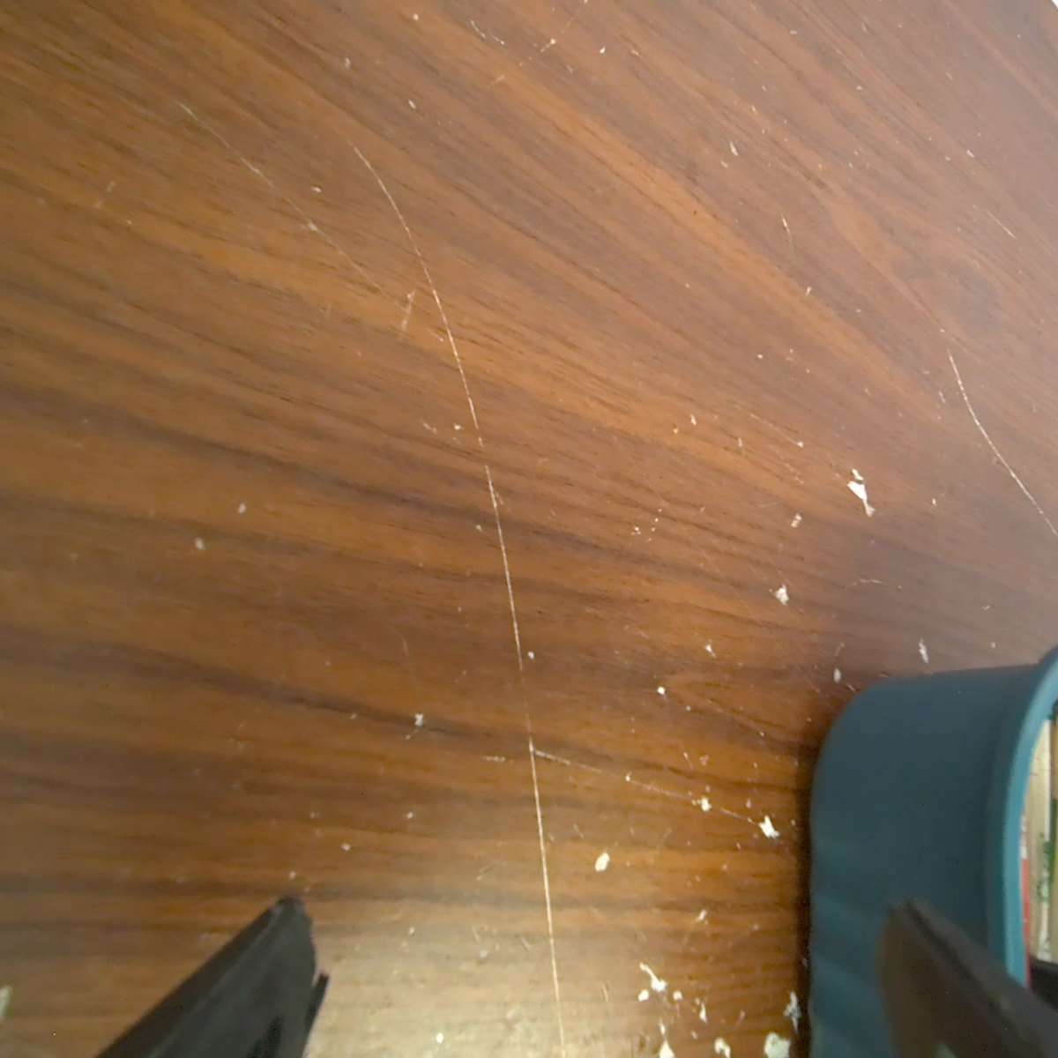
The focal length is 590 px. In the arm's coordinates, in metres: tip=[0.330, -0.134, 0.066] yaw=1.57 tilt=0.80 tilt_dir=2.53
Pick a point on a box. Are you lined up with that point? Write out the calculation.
Box: pixel (911, 778)
Spot straight below the gripper: (485, 834)
Offset right in the picture ≈ 0.094 m
Offset up in the picture ≈ 0.009 m
Picture right, in the arm's axes = (cos(yaw), sin(yaw)) = (cos(1.57), sin(1.57)) = (0.001, 1.000)
Picture up, in the arm's axes = (-sin(yaw), cos(yaw)) = (-1.000, 0.001)
Move = offset right · picture right + offset up · picture up = 0.094 · (0.001, 1.000) + 0.009 · (-1.000, 0.001) = (-0.009, 0.094) m
Target = tip + move = (0.330, -0.134) + (-0.009, 0.094) = (0.321, -0.040) m
Distance to move = √((-0.009)² + 0.094²) = 0.094 m
Lined up (within 0.02 m)? 0.094 ≥ 0.02, so no
